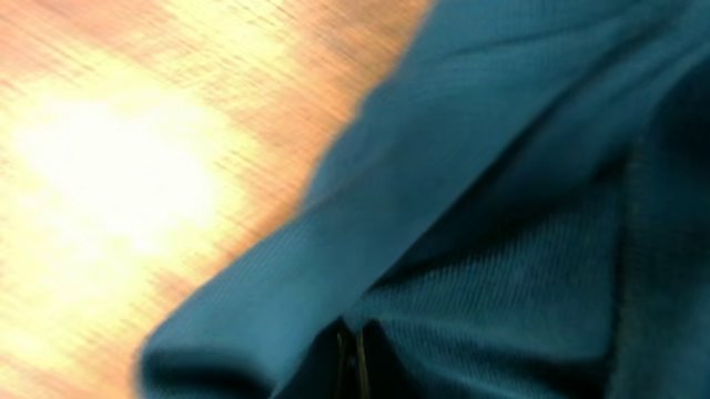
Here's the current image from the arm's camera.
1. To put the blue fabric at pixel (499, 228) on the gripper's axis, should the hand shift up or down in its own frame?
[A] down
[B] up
B
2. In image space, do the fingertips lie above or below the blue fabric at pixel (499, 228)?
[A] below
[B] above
A
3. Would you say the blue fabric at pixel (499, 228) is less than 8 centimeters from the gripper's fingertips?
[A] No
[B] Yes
B
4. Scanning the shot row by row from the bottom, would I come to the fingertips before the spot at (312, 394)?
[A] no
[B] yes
A
